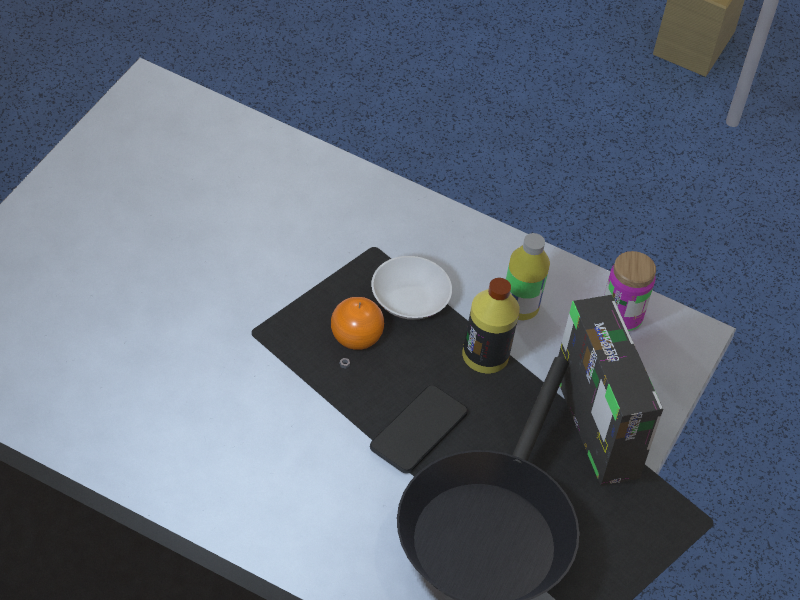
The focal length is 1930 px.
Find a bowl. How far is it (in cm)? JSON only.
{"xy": [411, 287], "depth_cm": 281.2}
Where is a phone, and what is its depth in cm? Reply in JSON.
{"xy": [418, 429], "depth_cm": 264.4}
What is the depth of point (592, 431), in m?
2.621
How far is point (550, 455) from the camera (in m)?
2.648
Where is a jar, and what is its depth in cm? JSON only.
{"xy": [632, 286], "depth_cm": 272.4}
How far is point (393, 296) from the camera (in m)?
2.798
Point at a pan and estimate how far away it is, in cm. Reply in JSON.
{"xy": [491, 518], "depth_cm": 256.8}
